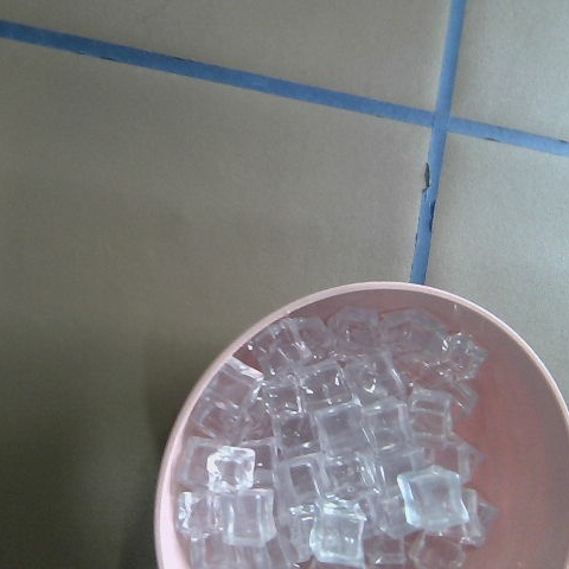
Q1. Confirm or deny: the ice at (432, 491) is wider than 0.6 inches.
A1. yes

